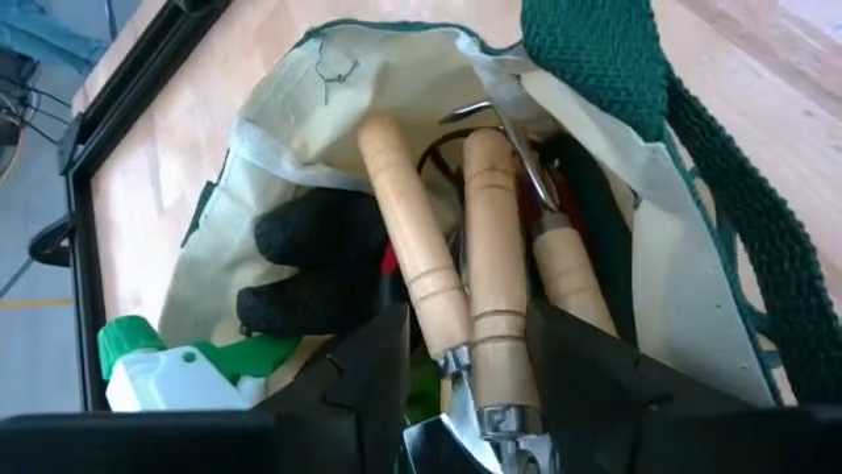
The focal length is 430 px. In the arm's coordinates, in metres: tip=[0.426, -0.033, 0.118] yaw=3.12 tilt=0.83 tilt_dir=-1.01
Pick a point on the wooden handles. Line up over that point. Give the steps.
Wooden handles: pixel (447, 263)
Spot straight below the gripper: (473, 318)
Gap right in the image ≈ -0.009 m
Gap up in the image ≈ 0.017 m
Image right, in the arm's axes = (cos(yaw), sin(yaw)) = (cos(3.12), sin(3.12)) = (-1.000, 0.022)
Image up, in the arm's axes = (-sin(yaw), cos(yaw)) = (-0.022, -1.000)
Move = gap right * image right + gap up * image up = -0.009 * (-1.000, 0.022) + 0.017 * (-0.022, -1.000) = (0.009, -0.017) m
Target = tip + move = (0.426, -0.033) + (0.009, -0.017) = (0.435, -0.050) m
Length of the move = sqrt(0.009^2 + (-0.017)^2) = 0.019 m
Lined up to begin with (within 0.02 m)? 0.019 < 0.02, so yes
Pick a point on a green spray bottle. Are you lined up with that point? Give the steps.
Green spray bottle: pixel (173, 362)
Spot straight below the gripper: (473, 318)
Gap right in the image ≈ -0.075 m
Gap up in the image ≈ -0.012 m
Image right, in the arm's axes = (cos(yaw), sin(yaw)) = (cos(3.12), sin(3.12)) = (-1.000, 0.022)
Image up, in the arm's axes = (-sin(yaw), cos(yaw)) = (-0.022, -1.000)
Move = gap right * image right + gap up * image up = -0.075 * (-1.000, 0.022) + (-0.012) * (-0.022, -1.000) = (0.075, 0.010) m
Target = tip + move = (0.426, -0.033) + (0.075, 0.010) = (0.501, -0.023) m
Length of the move = sqrt(0.075^2 + 0.010^2) = 0.076 m
Lined up (within 0.02 m)? 0.076 >= 0.02, so no
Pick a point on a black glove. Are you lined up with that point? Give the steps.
Black glove: pixel (316, 263)
Spot straight below the gripper: (473, 318)
Gap right in the image ≈ -0.066 m
Gap up in the image ≈ 0.025 m
Image right, in the arm's axes = (cos(yaw), sin(yaw)) = (cos(3.12), sin(3.12)) = (-1.000, 0.022)
Image up, in the arm's axes = (-sin(yaw), cos(yaw)) = (-0.022, -1.000)
Move = gap right * image right + gap up * image up = -0.066 * (-1.000, 0.022) + 0.025 * (-0.022, -1.000) = (0.065, -0.026) m
Target = tip + move = (0.426, -0.033) + (0.065, -0.026) = (0.491, -0.059) m
Length of the move = sqrt(0.065^2 + (-0.026)^2) = 0.070 m
Lined up (within 0.02 m)? 0.070 >= 0.02, so no
